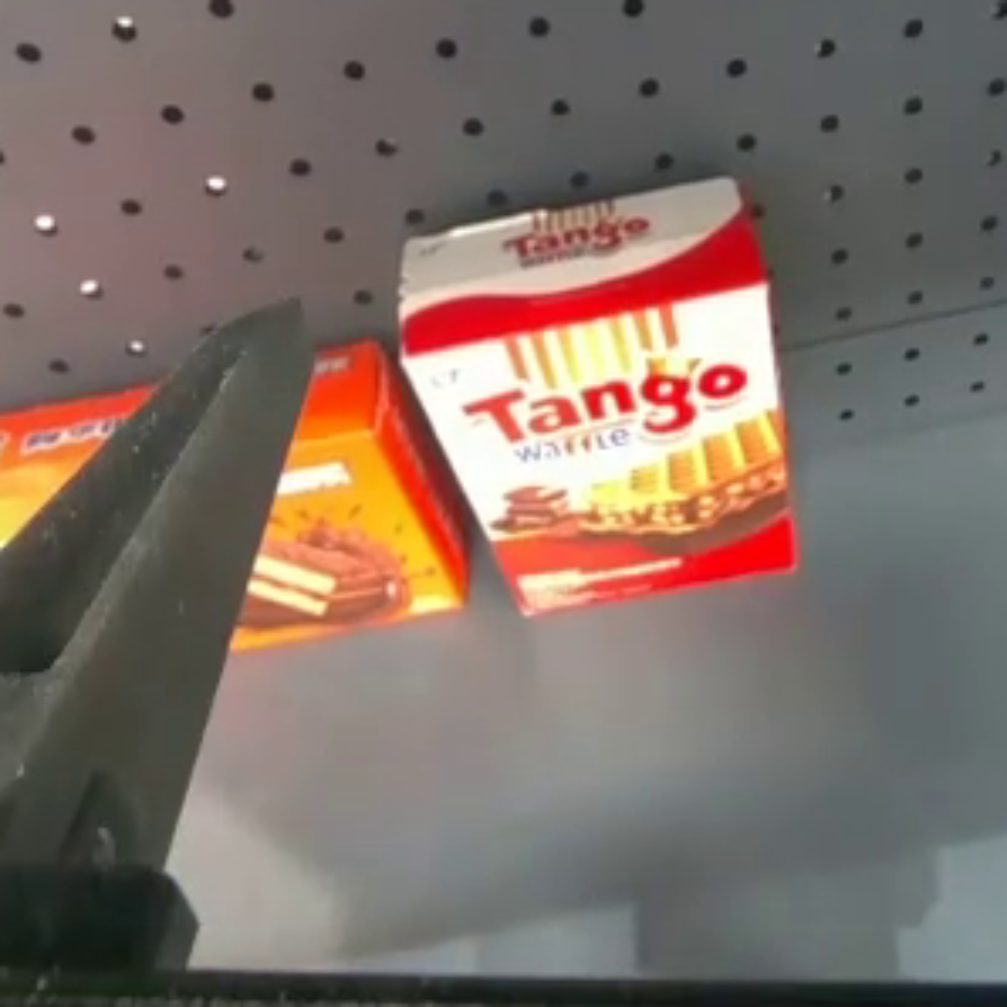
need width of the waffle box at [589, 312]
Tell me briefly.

The waffle box at [589, 312] has a width of 9.6 cm.

